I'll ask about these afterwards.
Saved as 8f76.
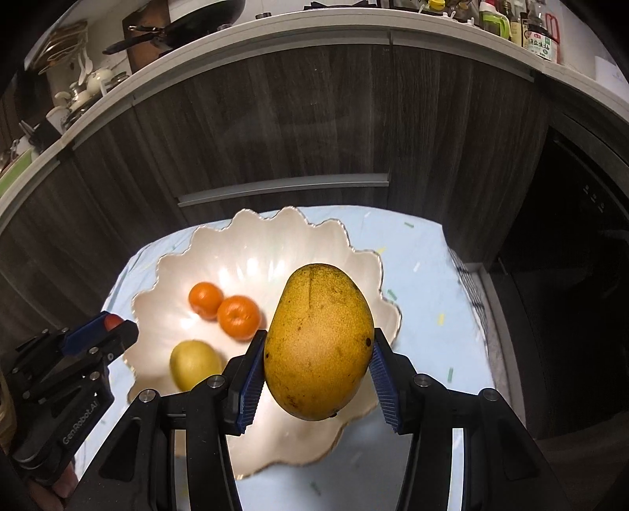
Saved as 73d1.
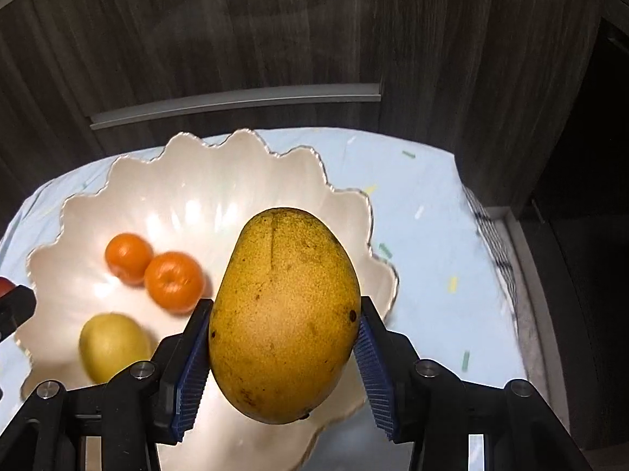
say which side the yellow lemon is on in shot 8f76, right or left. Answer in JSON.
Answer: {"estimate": "left"}
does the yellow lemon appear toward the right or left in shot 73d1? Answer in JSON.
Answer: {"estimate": "left"}
